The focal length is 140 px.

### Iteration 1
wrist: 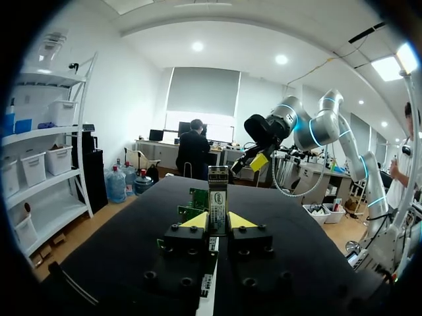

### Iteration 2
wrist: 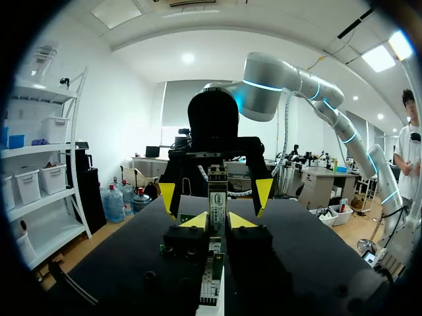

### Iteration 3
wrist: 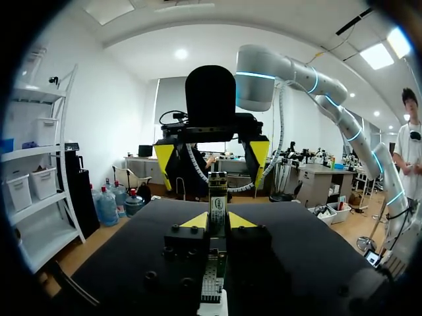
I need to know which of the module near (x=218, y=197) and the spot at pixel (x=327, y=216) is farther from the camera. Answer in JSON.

{"answer": "spot at pixel (x=327, y=216)"}

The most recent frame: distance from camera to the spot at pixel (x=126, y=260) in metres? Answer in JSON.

{"answer_m": 0.20}

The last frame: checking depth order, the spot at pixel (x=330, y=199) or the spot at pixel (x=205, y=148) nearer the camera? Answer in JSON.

{"answer": "spot at pixel (x=330, y=199)"}

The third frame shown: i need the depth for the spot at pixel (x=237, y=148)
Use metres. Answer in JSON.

{"answer_m": 2.89}

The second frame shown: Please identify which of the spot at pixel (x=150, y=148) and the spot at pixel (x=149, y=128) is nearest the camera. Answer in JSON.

{"answer": "spot at pixel (x=150, y=148)"}

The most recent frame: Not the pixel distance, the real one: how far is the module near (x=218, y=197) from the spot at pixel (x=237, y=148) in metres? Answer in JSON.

{"answer_m": 2.84}

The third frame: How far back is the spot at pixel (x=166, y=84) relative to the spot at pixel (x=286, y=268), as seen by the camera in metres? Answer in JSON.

{"answer_m": 2.57}

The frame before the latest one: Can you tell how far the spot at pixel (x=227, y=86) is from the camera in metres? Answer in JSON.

{"answer_m": 0.32}

